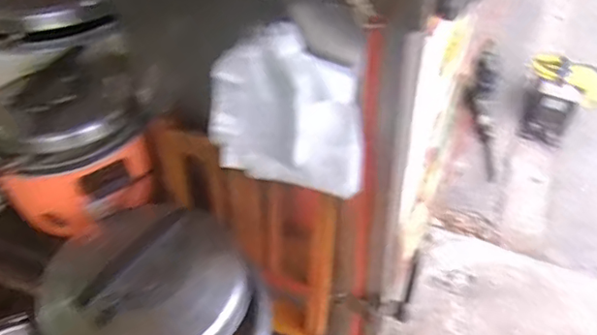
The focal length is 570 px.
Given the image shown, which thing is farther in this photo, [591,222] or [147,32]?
[591,222]

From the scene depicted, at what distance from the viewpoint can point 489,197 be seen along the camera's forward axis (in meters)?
1.978

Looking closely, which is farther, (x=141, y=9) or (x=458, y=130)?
(x=458, y=130)

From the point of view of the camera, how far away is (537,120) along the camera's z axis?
2163 mm

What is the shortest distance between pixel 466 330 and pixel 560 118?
1007 mm

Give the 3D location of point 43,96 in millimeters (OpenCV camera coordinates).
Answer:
(-485, -135, 1079)

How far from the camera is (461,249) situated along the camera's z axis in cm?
173.8

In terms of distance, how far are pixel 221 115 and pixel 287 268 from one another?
38.2 cm

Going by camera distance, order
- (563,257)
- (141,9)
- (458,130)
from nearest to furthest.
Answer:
1. (141,9)
2. (563,257)
3. (458,130)

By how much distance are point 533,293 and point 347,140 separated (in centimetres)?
109.4

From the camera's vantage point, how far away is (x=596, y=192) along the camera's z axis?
205.9 centimetres

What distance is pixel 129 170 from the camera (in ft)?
3.345

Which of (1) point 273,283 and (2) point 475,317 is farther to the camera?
(2) point 475,317

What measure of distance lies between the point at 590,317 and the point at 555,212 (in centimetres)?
49.3

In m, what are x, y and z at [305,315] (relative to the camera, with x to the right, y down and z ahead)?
(0.014, 0.282, 1.084)

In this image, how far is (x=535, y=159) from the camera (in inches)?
83.58

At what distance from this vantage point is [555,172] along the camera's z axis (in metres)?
2.110

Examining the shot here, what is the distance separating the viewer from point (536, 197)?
6.641 feet

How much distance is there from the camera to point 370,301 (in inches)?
43.41

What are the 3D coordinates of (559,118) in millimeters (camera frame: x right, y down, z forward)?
(984, -184, 2143)

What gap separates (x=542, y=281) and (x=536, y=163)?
0.608 m

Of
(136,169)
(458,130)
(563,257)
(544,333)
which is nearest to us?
(136,169)

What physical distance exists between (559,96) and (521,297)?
0.888 metres
